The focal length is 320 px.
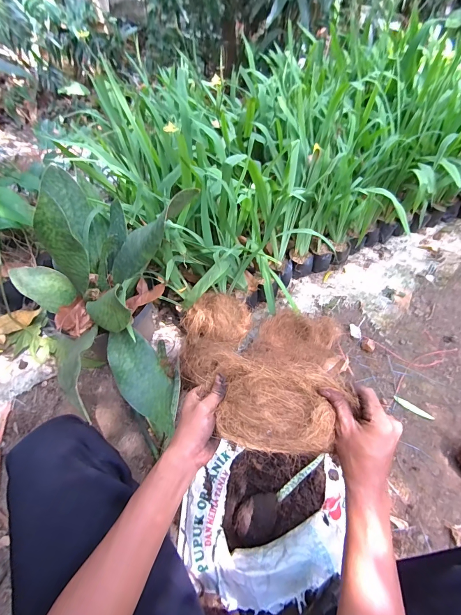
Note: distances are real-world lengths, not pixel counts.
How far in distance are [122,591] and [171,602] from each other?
11.1 cm

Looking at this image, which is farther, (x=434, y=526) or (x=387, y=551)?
(x=434, y=526)

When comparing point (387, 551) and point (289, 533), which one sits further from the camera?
point (289, 533)

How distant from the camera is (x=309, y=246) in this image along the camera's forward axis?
41.92 inches

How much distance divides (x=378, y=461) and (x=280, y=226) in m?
0.788

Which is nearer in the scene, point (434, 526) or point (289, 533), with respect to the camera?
point (289, 533)

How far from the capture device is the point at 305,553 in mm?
555

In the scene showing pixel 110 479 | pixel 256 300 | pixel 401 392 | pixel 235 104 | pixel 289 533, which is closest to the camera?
pixel 110 479

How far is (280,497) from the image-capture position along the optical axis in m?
0.639

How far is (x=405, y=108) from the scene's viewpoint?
1087 millimetres

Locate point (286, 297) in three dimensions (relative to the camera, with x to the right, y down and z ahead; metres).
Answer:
(0.182, -0.031, 1.036)

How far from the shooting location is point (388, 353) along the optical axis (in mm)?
949

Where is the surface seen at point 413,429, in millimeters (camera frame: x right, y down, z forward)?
(459, 309, 799)

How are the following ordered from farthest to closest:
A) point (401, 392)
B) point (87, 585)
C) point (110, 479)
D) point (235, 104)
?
point (235, 104), point (401, 392), point (110, 479), point (87, 585)

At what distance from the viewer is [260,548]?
58.6 cm

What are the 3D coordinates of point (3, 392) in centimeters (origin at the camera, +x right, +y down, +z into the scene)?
(-63.0, 23.8, 84.4)

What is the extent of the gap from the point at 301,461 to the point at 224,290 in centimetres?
49.7

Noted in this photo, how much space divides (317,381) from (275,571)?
375 mm

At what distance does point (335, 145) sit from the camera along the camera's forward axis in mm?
980

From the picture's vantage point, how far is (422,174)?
3.127ft

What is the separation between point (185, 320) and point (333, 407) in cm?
53.1

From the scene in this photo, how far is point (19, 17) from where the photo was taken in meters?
1.859

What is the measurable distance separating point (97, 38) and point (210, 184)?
1.698 m
